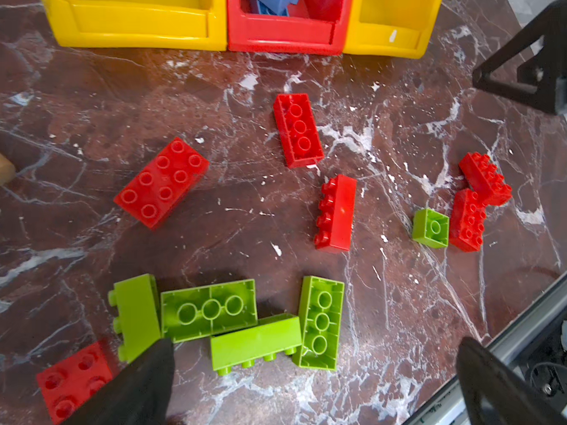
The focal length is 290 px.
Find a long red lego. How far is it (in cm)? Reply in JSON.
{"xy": [154, 193], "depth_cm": 21.2}
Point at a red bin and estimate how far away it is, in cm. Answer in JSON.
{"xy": [312, 30], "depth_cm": 28.3}
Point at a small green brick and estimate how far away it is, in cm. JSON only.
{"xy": [431, 223], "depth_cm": 30.6}
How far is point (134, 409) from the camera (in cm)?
7.5
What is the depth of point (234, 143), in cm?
26.6
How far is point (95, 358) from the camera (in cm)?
17.5
